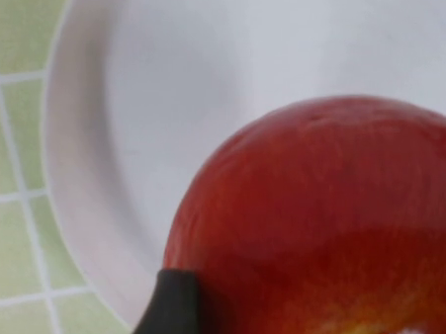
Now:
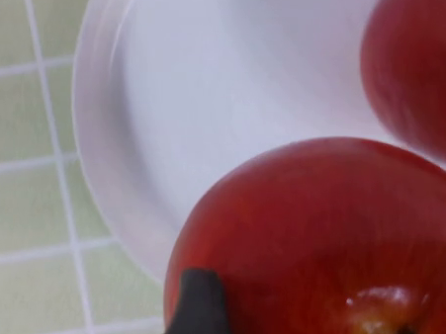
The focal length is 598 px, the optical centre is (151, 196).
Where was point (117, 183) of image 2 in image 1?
[97, 232]
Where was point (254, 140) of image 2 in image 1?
hidden
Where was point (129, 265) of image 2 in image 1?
[110, 315]
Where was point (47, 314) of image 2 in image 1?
out of view
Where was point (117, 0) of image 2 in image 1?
[96, 6]
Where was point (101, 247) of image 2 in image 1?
[77, 297]
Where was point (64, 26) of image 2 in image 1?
[25, 30]
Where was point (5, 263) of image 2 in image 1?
out of view
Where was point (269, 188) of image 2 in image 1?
moved
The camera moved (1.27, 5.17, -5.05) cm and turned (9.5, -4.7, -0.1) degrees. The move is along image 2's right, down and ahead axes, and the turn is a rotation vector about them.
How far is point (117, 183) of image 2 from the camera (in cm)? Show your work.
Match in image 1: (97, 232)
Lens distortion: small
Without the rotation = (97, 232) rotated by (-9.5, 4.7, 0.1) degrees = (145, 333)
Parallax in y = 333 − 183 = 150 px
Pixels from centre = 333 − 196 = 137 px
Depth = (focal length × move down − pixels from centre × move ahead) ÷ parallax = (598 × 5.17 − 137 × (-5.05)) ÷ 150 = (3091.66 − (-691.85)) ÷ 150 = 3783.51 ÷ 150 = 25.2 cm
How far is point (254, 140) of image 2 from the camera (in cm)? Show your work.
Match in image 1: hidden, so can't triangulate
Depth ≈ 25.5 cm
